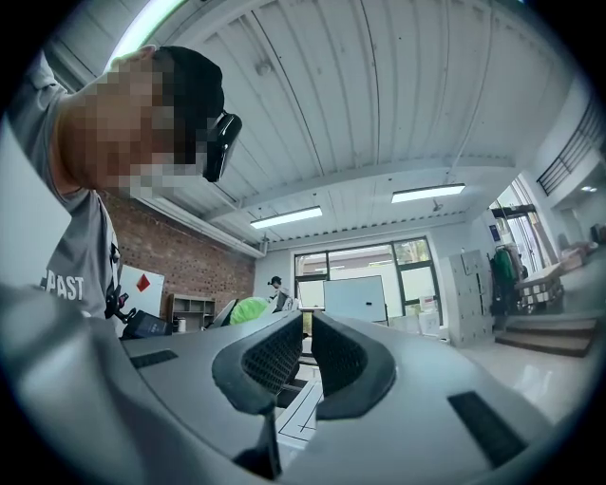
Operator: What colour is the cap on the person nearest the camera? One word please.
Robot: Black
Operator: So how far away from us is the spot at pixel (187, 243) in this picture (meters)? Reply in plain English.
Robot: The spot at pixel (187, 243) is at a depth of 2.37 metres.
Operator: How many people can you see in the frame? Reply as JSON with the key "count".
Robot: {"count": 2}
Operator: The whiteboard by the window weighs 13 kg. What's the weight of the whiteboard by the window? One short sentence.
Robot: The whiteboard by the window weighs 13 kg.
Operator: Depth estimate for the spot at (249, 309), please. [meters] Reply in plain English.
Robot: Relative to the camera, the spot at (249, 309) sits at a depth of 0.27 metres.
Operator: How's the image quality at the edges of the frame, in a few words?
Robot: Dark fisheye vignette, curved distortion.
